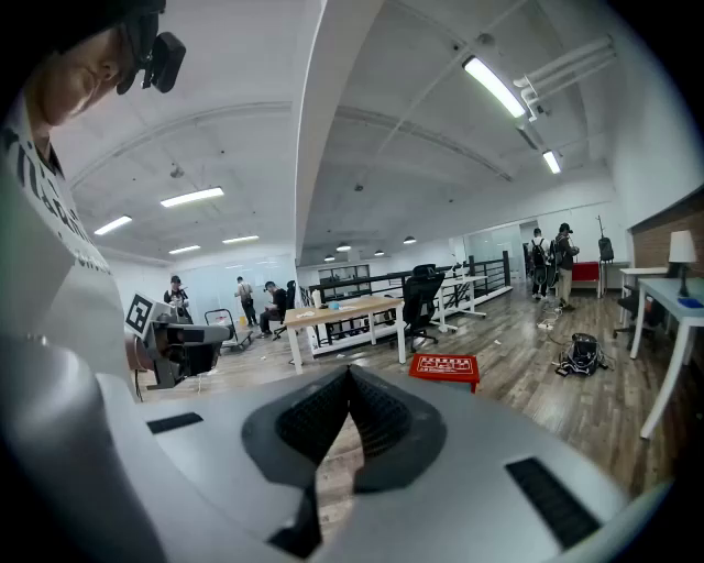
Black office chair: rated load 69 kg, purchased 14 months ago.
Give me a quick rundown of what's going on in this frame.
It's a wide fisheye view of a bright, open workspace with white walls, desks and several people standing or sitting around. A gripper with dark jaws fills the bottom of the frame, and a person wearing a cap and something dark near the face is close by on the left.
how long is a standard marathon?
A standard marathon is 42.195 km, or about 26.2 miles.
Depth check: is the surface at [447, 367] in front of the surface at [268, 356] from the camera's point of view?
yes
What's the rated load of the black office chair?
The black office chair is rated for 69 kg.
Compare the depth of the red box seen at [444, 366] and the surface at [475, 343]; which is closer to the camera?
The red box seen at [444, 366] sits closer.
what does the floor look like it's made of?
It looks like wood or wood-effect planks.
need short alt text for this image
Fisheye view over a gripper's jaws into a white-walled workspace with desks and people.
